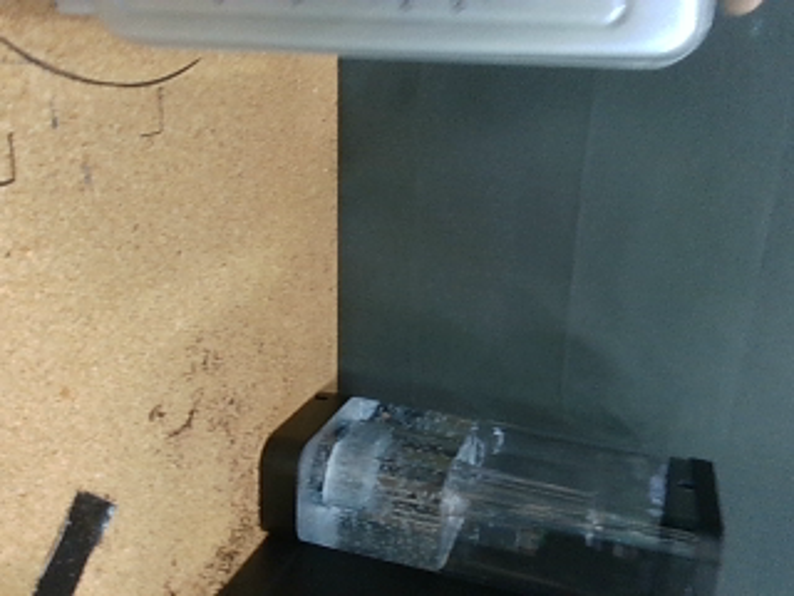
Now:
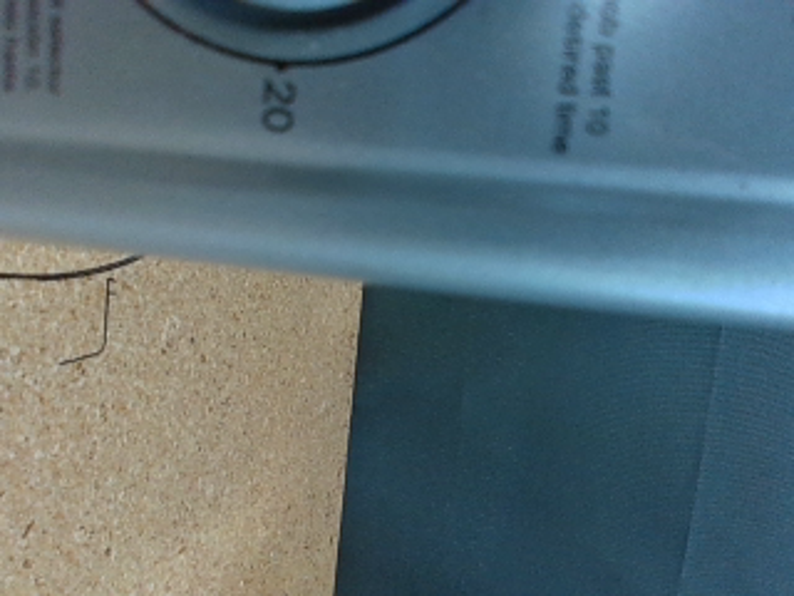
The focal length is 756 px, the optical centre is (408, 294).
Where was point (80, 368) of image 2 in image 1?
[151, 140]
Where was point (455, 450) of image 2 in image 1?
[413, 220]
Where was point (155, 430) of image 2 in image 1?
[197, 185]
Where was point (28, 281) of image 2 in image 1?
[119, 87]
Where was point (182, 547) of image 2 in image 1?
[223, 263]
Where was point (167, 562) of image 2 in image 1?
[216, 269]
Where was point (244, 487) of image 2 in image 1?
[260, 235]
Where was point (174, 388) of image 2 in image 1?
[206, 160]
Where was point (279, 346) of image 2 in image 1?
[273, 141]
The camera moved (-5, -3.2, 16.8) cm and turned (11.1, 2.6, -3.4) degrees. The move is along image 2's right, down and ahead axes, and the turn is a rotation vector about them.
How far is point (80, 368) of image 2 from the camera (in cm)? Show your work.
Same point in image 1: (151, 140)
Lens distortion: small
With the camera's turn undone = (151, 140) rotated by (-11.1, -2.6, 3.4) degrees = (124, 271)
Shift in y = 271 − 368 = -97 px
Pixels from centre = 271 − 294 = -23 px
Depth = (focal length × move down − pixels from centre × move ahead) ÷ shift = (756 × (-3.2) − (-23) × 16.8) ÷ (-97) = (-2419.2 − (-386.4)) ÷ (-97) = -2032.8 ÷ (-97) = 21.0 cm
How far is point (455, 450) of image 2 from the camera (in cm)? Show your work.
Same point in image 1: (413, 220)
Lens distortion: small
With the camera's turn undone = (413, 220) rotated by (-11.1, -2.6, 3.4) degrees = (379, 366)
Shift in y = 366 − 450 = -84 px
Pixels from centre = 366 − 294 = 72 px
Depth = (focal length × move down − pixels from centre × move ahead) ÷ shift = (756 × (-3.2) − 72 × 16.8) ÷ (-84) = (-2419.2 − 1209.6) ÷ (-84) = -3628.8 ÷ (-84) = 43.2 cm
